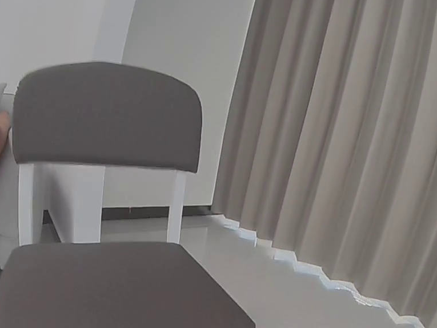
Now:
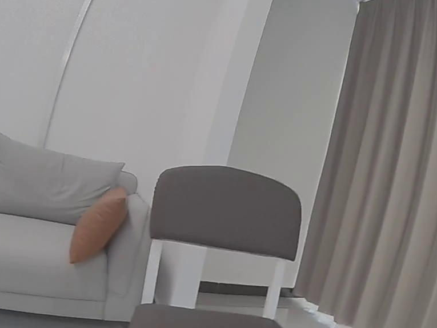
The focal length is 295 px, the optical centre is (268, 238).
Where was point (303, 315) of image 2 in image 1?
[224, 232]
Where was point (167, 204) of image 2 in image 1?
[29, 117]
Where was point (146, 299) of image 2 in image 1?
[23, 239]
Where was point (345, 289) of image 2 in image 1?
[266, 201]
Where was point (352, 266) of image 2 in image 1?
[270, 178]
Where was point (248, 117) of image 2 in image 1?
[150, 19]
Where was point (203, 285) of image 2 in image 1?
[105, 212]
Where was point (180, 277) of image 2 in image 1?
[77, 206]
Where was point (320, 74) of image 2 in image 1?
out of view
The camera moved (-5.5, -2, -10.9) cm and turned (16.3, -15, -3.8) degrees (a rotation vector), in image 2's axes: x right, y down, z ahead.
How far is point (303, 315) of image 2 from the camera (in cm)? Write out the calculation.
Match in image 1: (224, 232)
Lens distortion: small
With the camera's turn undone = (224, 232) rotated by (-16.3, 15, 3.8) degrees = (300, 318)
Disparity in x = 300 − 303 = -3 px, too small to triangulate
Depth by eye ≈ 225.2 cm
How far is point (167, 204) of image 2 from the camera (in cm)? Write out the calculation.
Match in image 1: (29, 117)
Lens distortion: too large to triangulate
Depth by eye ≈ 68.7 cm
